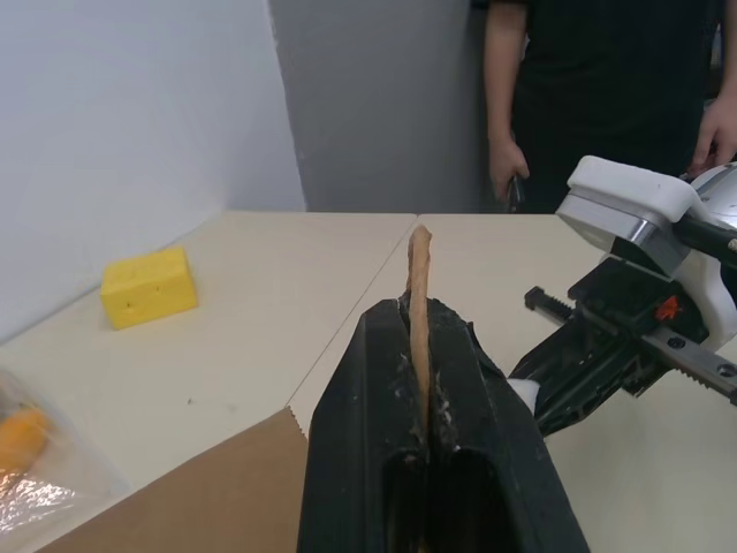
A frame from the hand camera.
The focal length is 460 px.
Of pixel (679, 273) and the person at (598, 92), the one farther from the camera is the person at (598, 92).
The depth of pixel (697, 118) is 88.3 centimetres.
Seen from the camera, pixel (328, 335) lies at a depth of 46.7 centimetres.
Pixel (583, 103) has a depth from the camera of 88.3 centimetres.
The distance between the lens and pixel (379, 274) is 56.4 centimetres.
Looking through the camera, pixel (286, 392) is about 39.9 centimetres away.
